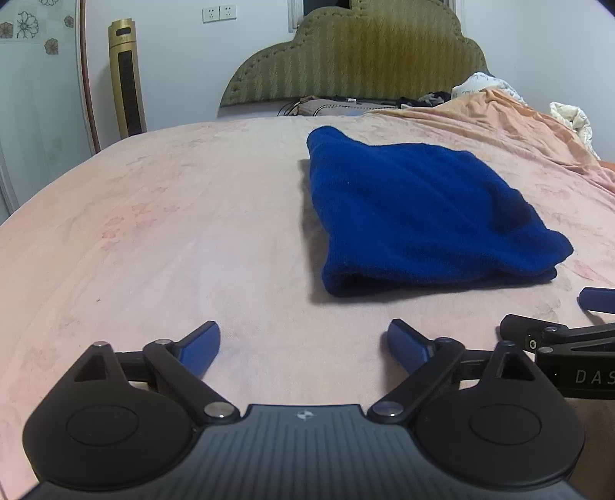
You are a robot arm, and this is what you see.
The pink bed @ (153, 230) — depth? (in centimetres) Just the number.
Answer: 24.5
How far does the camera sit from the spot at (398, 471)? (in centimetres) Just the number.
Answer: 4.1
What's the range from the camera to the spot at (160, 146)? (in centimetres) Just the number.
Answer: 51.7
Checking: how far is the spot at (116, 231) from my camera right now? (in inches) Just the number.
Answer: 9.6
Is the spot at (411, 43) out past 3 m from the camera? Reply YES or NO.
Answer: NO
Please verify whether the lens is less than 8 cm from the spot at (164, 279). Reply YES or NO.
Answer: NO
